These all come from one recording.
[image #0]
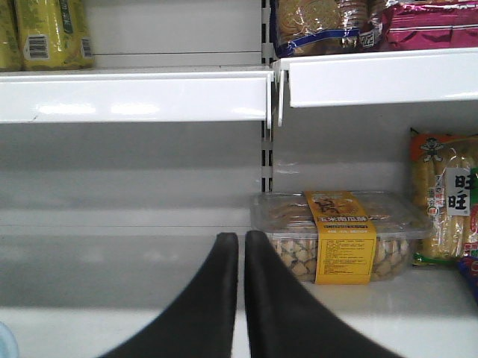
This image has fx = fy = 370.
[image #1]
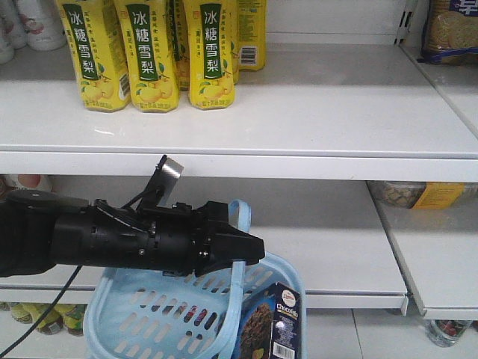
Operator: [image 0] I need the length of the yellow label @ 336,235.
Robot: 147 mm
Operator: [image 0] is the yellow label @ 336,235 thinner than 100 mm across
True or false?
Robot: true
